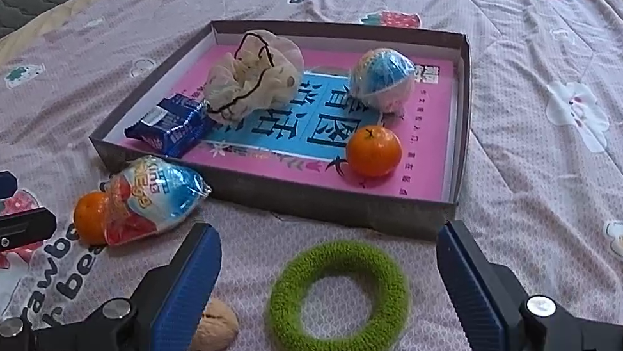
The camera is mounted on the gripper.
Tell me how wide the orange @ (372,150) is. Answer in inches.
1.5
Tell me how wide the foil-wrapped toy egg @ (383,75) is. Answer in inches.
2.0
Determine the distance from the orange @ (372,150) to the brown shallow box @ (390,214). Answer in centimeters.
4.7
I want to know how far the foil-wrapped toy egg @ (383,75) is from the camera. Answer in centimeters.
29.4
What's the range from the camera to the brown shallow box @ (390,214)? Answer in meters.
0.236
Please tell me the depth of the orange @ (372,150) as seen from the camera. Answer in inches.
10.3
